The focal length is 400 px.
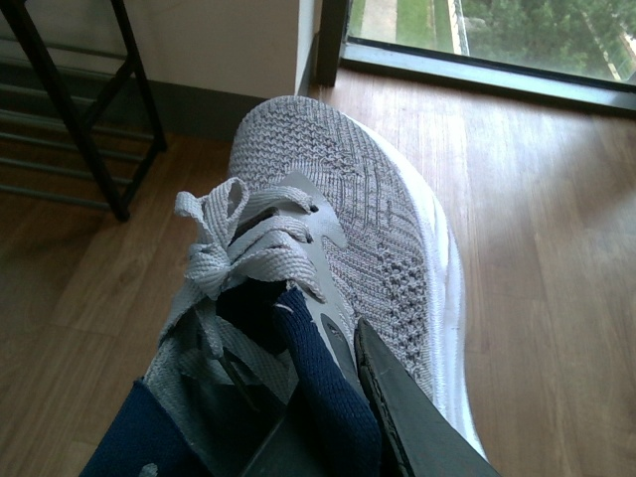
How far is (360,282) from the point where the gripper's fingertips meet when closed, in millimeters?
33

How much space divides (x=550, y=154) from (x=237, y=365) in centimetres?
105.7

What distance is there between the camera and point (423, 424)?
6.4 cm

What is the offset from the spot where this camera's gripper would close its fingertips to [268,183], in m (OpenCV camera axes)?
(-0.027, -0.046, 0.053)

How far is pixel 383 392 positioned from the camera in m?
0.070

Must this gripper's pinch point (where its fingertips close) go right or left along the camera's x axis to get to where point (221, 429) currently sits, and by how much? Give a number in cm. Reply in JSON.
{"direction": "left", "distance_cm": 3.2}

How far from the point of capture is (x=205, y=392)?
0.100m

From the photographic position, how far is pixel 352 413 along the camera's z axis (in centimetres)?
6.2

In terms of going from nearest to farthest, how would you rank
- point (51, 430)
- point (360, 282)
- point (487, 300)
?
point (360, 282) < point (51, 430) < point (487, 300)

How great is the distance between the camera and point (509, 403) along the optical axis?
0.613 m

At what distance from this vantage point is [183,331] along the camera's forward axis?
0.334ft

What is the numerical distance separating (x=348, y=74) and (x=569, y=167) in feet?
1.932

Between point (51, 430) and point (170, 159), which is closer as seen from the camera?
point (51, 430)

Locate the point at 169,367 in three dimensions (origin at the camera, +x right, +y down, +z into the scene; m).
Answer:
(-0.037, 0.031, 0.098)

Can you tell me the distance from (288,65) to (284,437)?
2.406 feet

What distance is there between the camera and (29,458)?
543 millimetres

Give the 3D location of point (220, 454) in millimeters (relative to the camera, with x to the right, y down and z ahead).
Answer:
(-24, 52, 97)

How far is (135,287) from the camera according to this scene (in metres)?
0.681

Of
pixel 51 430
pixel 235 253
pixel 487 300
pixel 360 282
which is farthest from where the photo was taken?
pixel 487 300

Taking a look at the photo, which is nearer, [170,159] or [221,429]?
[221,429]

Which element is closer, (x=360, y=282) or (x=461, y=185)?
(x=360, y=282)

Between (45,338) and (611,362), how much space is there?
0.937 m

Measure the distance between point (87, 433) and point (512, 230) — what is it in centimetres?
81.8

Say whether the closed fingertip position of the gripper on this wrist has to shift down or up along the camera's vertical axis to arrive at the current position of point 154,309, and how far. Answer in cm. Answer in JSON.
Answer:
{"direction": "down", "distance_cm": 8.9}

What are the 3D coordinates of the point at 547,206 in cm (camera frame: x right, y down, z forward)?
(49.3, -8.0, 84.6)

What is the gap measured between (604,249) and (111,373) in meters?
0.944

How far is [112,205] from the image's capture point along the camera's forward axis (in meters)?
0.707
